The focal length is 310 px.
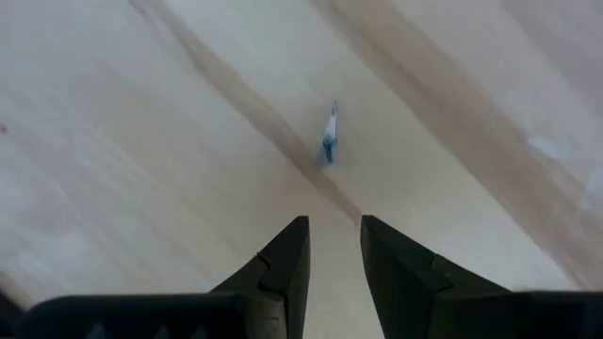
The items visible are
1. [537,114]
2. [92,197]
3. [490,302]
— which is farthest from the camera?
[92,197]

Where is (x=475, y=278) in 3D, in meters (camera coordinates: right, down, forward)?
(0.035, 0.022, 0.062)

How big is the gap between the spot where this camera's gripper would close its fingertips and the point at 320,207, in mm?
19

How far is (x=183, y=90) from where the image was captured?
4.86 inches

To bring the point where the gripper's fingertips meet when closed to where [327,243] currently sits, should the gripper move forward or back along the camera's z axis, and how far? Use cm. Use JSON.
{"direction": "forward", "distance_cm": 2.2}

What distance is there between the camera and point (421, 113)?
0.117 metres

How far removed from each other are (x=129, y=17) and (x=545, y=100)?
0.163 metres

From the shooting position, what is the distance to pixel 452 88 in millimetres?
115

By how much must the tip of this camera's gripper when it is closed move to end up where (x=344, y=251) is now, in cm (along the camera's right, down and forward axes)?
(0.7, 1.5, 2.2)

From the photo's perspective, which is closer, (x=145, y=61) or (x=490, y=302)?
(x=490, y=302)

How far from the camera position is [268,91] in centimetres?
12.1

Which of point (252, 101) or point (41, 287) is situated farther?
point (41, 287)

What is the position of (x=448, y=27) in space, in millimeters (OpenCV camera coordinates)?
(53, -53, 111)

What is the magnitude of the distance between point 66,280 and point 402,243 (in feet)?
0.525

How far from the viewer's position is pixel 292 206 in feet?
0.424

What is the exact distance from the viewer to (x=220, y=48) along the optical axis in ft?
0.390

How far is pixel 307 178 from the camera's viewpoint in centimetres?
12.6

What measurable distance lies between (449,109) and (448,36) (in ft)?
0.088

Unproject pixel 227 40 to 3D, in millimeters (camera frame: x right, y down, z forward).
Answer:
(-30, -52, 118)

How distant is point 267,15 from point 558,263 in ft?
0.504

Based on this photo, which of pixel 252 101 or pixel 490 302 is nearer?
pixel 490 302

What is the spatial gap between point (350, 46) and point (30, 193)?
15.6 cm

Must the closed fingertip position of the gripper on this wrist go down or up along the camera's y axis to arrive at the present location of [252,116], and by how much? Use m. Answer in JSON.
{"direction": "up", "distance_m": 0.042}

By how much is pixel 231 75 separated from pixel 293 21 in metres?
0.032

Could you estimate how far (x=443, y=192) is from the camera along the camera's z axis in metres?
0.123

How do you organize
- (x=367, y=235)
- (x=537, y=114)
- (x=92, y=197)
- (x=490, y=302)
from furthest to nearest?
(x=92, y=197) → (x=537, y=114) → (x=367, y=235) → (x=490, y=302)

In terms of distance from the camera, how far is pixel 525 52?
0.361 feet
